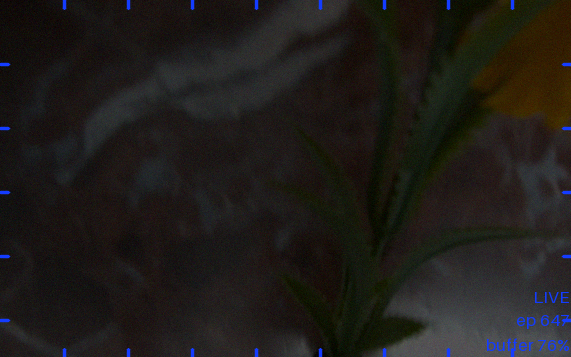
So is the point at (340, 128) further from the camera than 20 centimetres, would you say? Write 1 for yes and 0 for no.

0

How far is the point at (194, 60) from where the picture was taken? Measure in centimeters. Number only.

8.5

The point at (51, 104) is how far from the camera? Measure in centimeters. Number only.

9.5

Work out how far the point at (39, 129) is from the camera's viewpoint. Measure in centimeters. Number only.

9.7

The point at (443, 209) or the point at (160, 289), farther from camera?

point at (160, 289)

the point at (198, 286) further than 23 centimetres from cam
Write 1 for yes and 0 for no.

0

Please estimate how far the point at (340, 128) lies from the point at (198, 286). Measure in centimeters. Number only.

6.0

